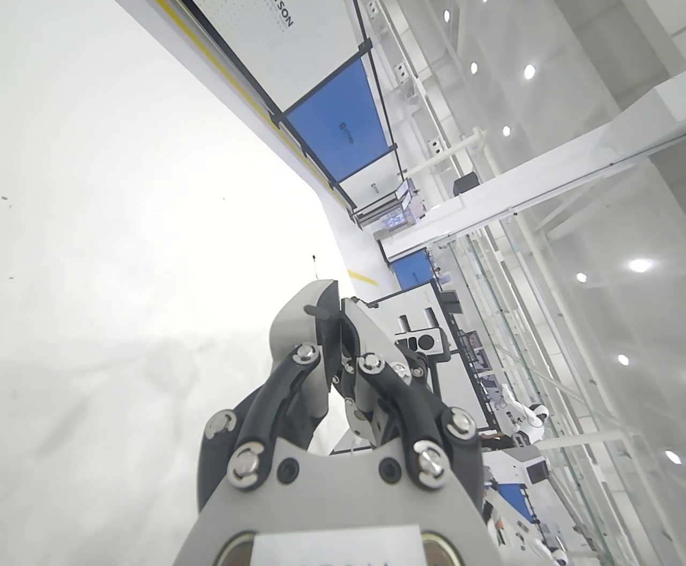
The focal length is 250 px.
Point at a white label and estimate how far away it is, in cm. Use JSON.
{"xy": [338, 547], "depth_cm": 4.7}
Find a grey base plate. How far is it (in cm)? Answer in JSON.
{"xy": [333, 482], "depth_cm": 5.9}
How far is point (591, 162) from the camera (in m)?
2.141
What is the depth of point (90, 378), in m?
0.144
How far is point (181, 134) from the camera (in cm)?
29.7
